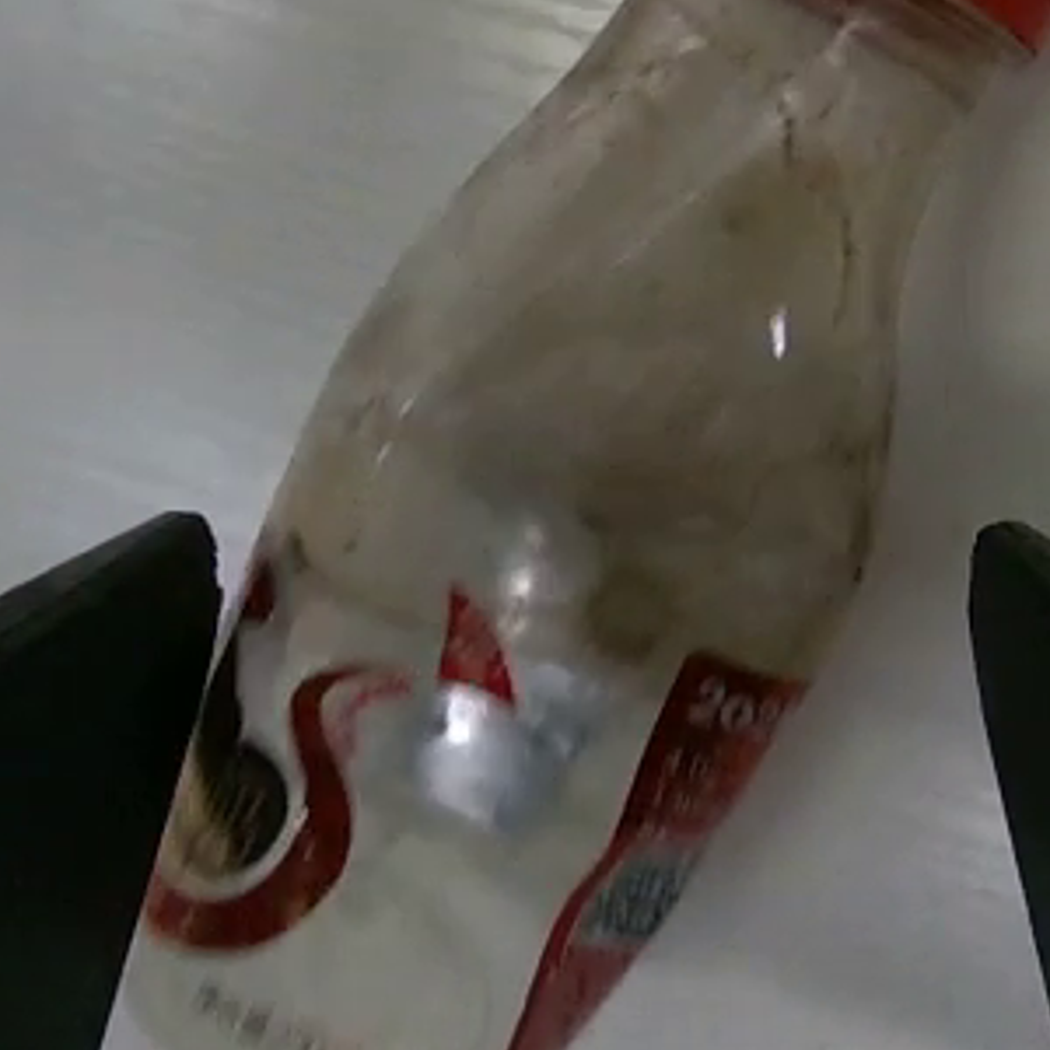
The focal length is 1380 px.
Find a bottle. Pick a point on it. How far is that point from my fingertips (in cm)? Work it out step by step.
Where the fingertips would meet: pixel (586, 552), depth ≈ 14.9 cm
Bottle: pixel (558, 568), depth ≈ 13.5 cm
Ahead = object depth − fingertip depth = 13.5 − 14.9 = -1.4 cm
Right of the fingertips ≈ -0.2 cm
Down from the fingertips ≈ 0.0 cm
Straight-line distance = √(ahead² + right² + down²) = √((-1.4)² + (-0.2)² + 0.0²) = 1.4 cm
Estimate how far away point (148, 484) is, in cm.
19.0
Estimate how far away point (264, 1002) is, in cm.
13.8
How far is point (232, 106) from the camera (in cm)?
17.5
